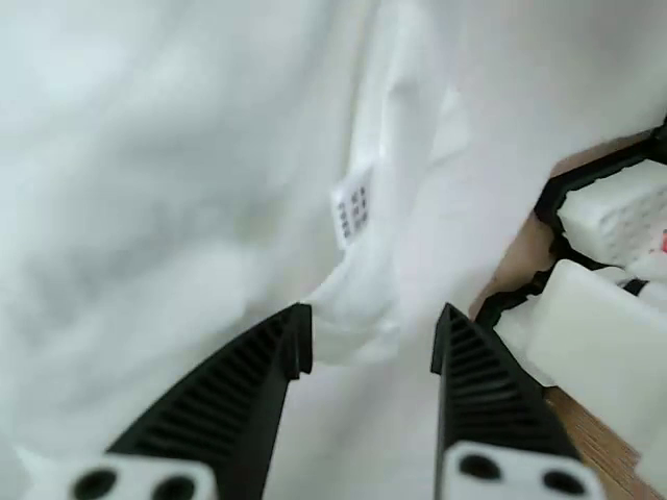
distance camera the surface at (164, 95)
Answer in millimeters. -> 106 mm
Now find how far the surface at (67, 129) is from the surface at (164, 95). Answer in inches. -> 0.8 in
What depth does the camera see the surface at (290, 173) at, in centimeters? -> 12.9 cm
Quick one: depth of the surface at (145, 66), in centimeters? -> 10.2 cm
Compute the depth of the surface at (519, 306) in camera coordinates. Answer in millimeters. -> 206 mm
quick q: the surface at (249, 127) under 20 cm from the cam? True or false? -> true
